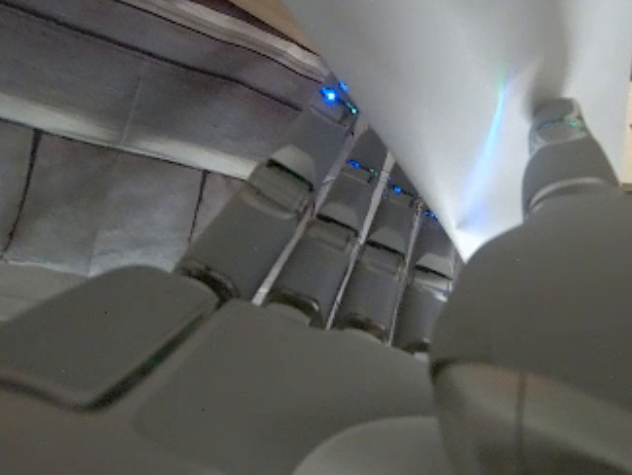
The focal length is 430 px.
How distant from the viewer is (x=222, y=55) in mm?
661

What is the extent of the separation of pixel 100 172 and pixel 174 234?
10.8 cm

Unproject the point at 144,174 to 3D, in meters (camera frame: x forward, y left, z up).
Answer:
(0.636, 0.207, 0.076)

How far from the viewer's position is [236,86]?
66.5 centimetres

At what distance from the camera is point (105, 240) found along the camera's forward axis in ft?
2.055

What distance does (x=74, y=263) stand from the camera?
62.1cm

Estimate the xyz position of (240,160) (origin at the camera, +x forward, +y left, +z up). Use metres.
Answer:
(0.660, 0.097, 0.100)

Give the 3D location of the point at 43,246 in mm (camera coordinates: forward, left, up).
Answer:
(625, 309, -9)

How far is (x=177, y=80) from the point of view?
65.4cm

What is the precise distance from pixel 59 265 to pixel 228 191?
0.205 metres

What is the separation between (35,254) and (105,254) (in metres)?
0.071

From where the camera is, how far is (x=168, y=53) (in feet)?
2.135

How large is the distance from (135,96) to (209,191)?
0.142 metres

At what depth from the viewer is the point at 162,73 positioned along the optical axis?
0.653m

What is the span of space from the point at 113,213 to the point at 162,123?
122mm

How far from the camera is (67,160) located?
63.8 centimetres

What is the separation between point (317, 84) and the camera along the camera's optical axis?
70.1 centimetres
